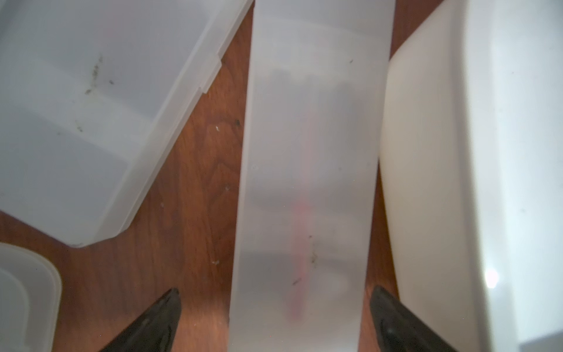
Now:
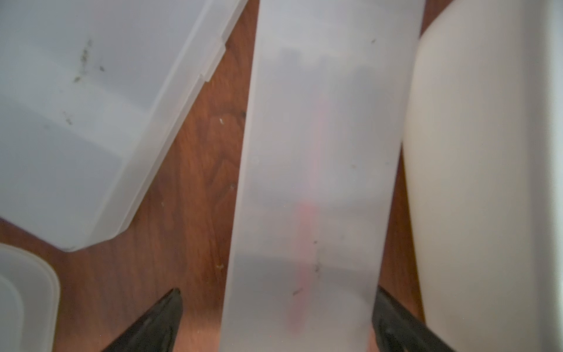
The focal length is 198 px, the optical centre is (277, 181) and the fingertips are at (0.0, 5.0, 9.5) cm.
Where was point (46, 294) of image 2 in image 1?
[49, 291]
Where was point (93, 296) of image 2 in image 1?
[93, 293]
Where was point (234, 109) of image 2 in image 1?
[229, 118]
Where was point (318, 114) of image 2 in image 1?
[304, 124]
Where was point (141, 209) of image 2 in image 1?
[142, 209]
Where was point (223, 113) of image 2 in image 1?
[219, 121]
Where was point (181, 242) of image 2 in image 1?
[180, 240]
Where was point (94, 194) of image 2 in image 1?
[101, 194]
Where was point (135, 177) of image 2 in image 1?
[138, 179]
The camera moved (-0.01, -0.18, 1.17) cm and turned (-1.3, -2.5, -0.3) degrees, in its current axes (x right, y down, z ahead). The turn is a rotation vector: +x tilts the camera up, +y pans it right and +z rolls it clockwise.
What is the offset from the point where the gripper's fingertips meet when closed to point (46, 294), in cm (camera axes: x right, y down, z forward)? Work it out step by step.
Same point in image 1: (49, 291)
Lens distortion: small
Corrected for the turn = (49, 291) rotated by (1.3, 2.5, 0.3) degrees = (70, 279)
Parallax in x = 70 − 46 = 24 px
Pixels from centre = 70 − 277 = -207 px
Depth = (focal length × move right − pixels from centre × move ahead) / parallax = (198 × (-0.01) − (-207) × 1.17) / 24 = (-1.98 − (-242.19)) / 24 = 240.21 / 24 = 10.0 cm
Right of the camera ≈ -11.8 cm
Down from the camera ≈ 5.3 cm
Offset = (right, down, depth) − fingertips = (-11.8, 5.3, 10.0) − (0.0, 5.0, 9.5) = (-11.8, 0.3, 0.5) cm
Between the fingers? no
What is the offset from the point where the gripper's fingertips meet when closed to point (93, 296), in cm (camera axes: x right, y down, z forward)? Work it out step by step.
Same point in image 1: (93, 293)
Lens distortion: small
Corrected for the turn = (93, 293) rotated by (1.3, 2.5, 0.3) degrees = (110, 282)
Parallax in x = 110 − 93 = 17 px
Pixels from centre = 110 − 277 = -167 px
Depth = (focal length × move right − pixels from centre × move ahead) / parallax = (198 × (-0.01) − (-167) × 1.17) / 17 = (-1.98 − (-195.39)) / 17 = 193.41 / 17 = 11.4 cm
Right of the camera ≈ -10.7 cm
Down from the camera ≈ 6.2 cm
Offset = (right, down, depth) − fingertips = (-10.7, 6.2, 11.4) − (0.0, 5.0, 9.5) = (-10.7, 1.2, 1.9) cm
Between the fingers? no
